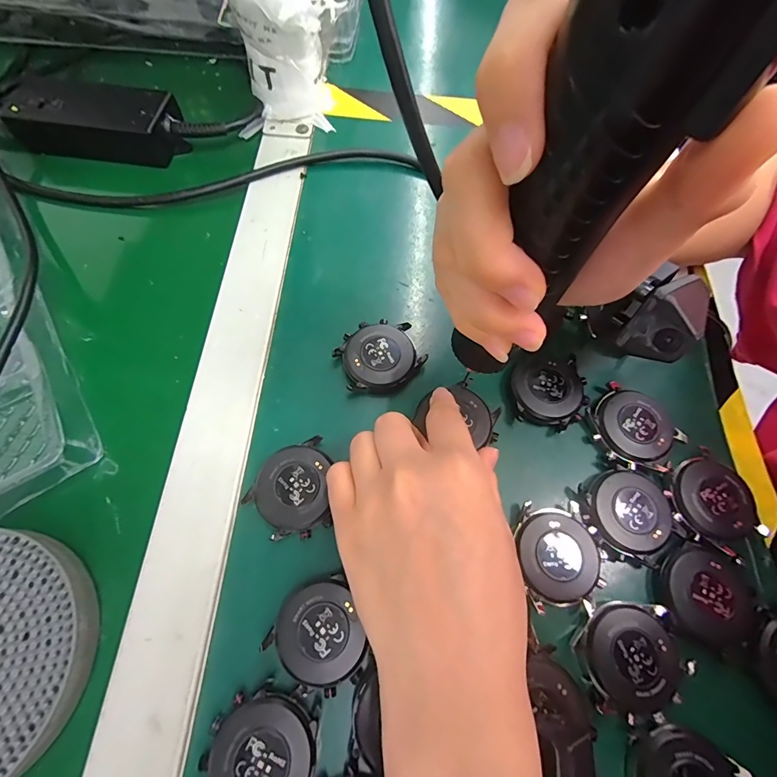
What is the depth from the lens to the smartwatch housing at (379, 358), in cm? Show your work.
Edges: (332, 356), (427, 356)
Actual span across the line of sight ≈ 5.9 cm
Apparent span = 427 - 332 = 95 px
Focal length ≈ 400 px
Distance = focal length · actual span / apparent span = 400 · 5.9 / 95 = 24.8 cm
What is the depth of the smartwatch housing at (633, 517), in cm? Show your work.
Edges: (629, 470), (629, 563)
Actual span across the line of sight ≈ 5.1 cm
Apparent span = 563 - 470 = 93 px
Distance = focal length · actual span / apparent span = 400 · 5.1 / 93 = 21.9 cm
